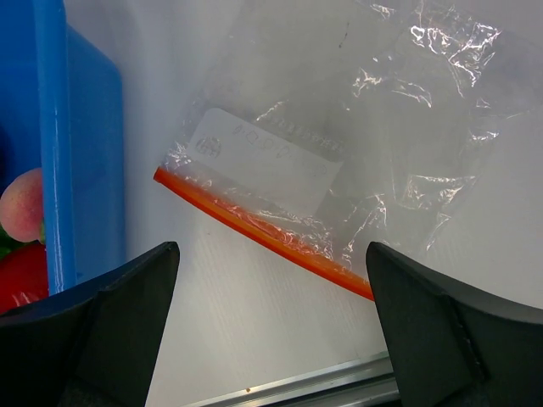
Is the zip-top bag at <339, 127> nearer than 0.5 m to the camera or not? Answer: yep
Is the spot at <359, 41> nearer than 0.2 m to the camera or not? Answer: nope
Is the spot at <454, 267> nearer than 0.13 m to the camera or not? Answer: nope
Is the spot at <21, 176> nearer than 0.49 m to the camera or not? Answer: yep
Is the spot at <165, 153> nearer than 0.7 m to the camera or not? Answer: yep
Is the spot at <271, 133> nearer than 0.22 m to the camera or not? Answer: nope
